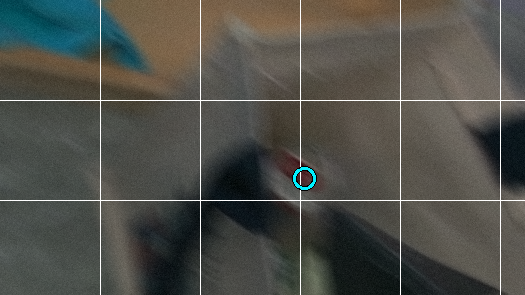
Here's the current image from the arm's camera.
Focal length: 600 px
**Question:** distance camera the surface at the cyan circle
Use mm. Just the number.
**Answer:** 397

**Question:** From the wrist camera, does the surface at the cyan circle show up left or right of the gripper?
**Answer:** right

